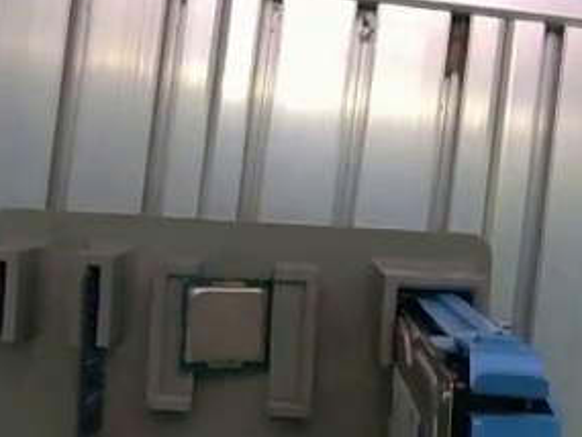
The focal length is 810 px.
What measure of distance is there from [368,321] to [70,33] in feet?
0.571

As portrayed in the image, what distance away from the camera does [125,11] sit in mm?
341

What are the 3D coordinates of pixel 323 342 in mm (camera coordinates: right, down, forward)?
(14, 50, 332)

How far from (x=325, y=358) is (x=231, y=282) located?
49 millimetres

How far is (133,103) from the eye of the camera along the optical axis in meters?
0.342

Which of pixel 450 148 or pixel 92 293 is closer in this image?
pixel 92 293

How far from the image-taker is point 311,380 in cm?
32.5

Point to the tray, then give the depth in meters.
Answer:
(301, 256), 0.332 meters

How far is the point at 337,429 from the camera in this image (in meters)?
0.333

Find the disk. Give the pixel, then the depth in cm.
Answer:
[425,431], 21.0 cm

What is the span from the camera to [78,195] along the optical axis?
34.4cm

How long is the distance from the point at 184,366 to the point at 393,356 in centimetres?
8.5

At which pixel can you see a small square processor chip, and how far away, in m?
(227, 323), 0.325 m

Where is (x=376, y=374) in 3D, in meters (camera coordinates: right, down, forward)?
(0.035, 0.063, 0.331)

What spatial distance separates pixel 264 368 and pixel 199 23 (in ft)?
0.477

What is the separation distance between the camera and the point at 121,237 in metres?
0.336

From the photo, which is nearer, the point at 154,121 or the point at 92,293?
the point at 92,293

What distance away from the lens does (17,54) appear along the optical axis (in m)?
0.343

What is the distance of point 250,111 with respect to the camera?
1.125 feet
